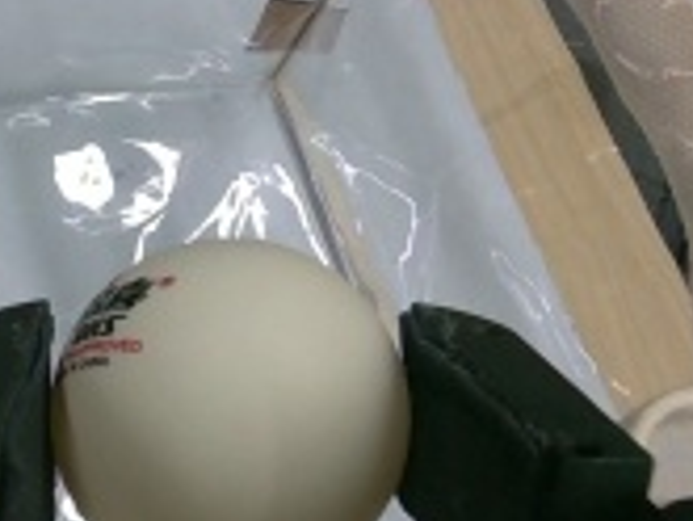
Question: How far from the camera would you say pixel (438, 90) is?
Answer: 43.0cm

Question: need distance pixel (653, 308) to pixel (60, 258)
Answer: 28.3cm

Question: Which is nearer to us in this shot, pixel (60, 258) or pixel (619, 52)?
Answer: pixel (619, 52)

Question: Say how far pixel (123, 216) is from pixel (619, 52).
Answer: 17.9cm

